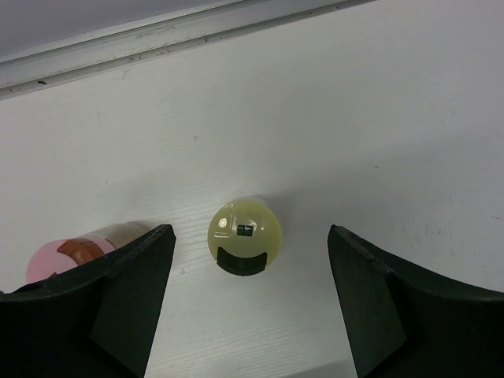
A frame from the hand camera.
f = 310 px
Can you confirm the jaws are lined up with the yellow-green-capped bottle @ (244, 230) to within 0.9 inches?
no
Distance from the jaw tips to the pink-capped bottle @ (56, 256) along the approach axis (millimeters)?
About 12 millimeters along the axis.
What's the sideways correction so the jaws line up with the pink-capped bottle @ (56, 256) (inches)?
I'd say 4.8 inches to the left.
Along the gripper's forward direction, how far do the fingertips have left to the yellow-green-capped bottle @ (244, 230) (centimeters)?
The yellow-green-capped bottle @ (244, 230) is 2.6 centimeters ahead.
